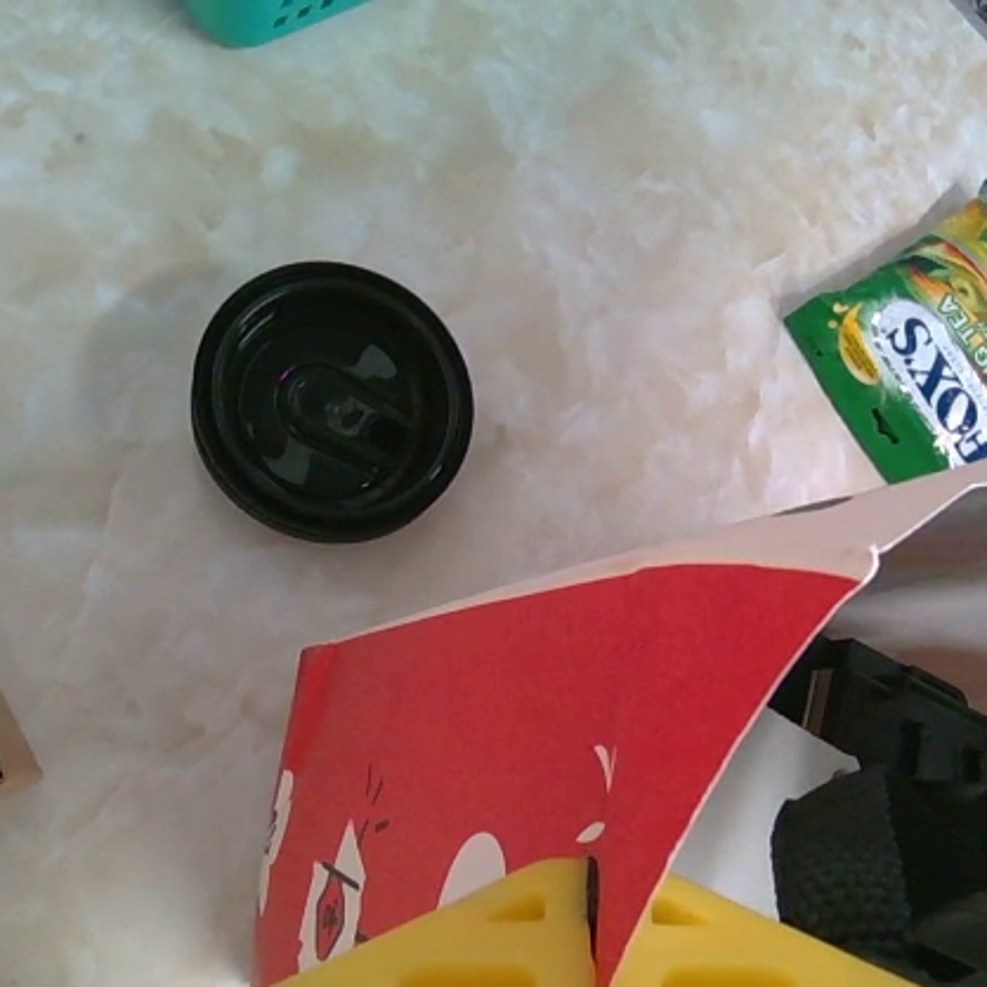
**Question:** Which way does the lid at column 334, row 395 slide in the picture if it's pulled away from the snack packet at column 969, row 353, right or left?
1) left
2) right
**Answer:** 1

**Question:** The snack packet at column 969, row 353 would fall on which page of a book spread, right or left, if the image is printed mirrored?
1) right
2) left
**Answer:** 2

